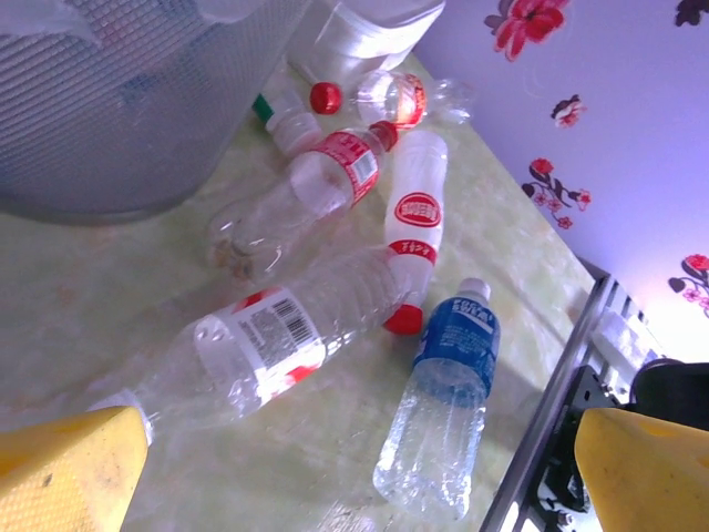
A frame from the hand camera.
With the camera turned upside down around its lens axis, which side of the red-white bottle at (266, 344) would the blue-labelled bottle at (443, 388) be on, left or right?
[a] left
[b] right
a
Is the red-white bottle at (266, 344) the wrong answer to 'which is more to the right in this image, the red-white bottle at (266, 344) or the blue-labelled bottle at (443, 388)?'
[a] yes
[b] no
a
